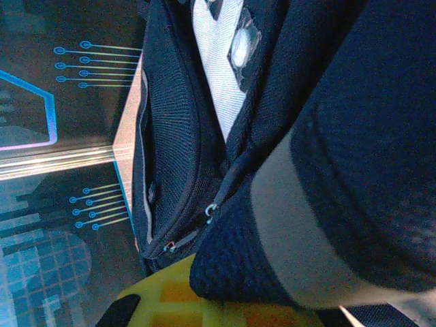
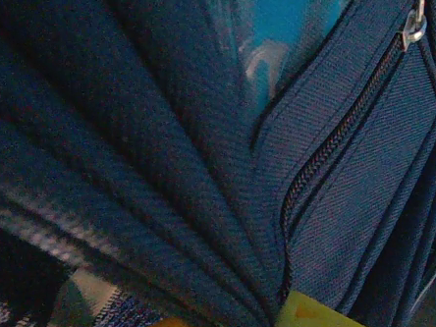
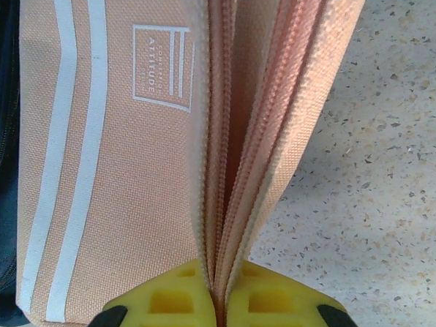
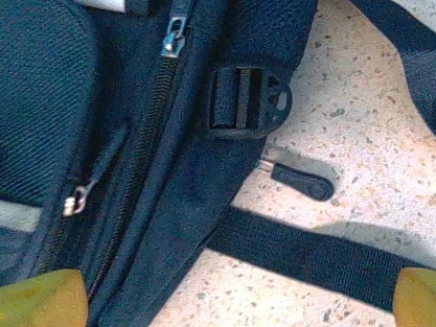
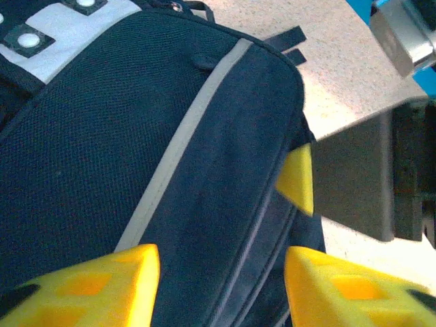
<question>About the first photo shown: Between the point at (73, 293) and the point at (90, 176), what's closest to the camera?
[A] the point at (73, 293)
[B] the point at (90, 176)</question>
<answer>A</answer>
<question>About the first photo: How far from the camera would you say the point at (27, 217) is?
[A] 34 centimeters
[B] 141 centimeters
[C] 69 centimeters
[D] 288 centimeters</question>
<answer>C</answer>
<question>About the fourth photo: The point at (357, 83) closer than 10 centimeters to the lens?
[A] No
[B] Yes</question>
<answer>A</answer>
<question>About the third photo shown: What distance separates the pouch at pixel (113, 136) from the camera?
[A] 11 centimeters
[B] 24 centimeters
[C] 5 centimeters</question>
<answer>A</answer>
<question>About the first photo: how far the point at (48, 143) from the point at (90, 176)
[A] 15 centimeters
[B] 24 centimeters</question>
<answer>A</answer>
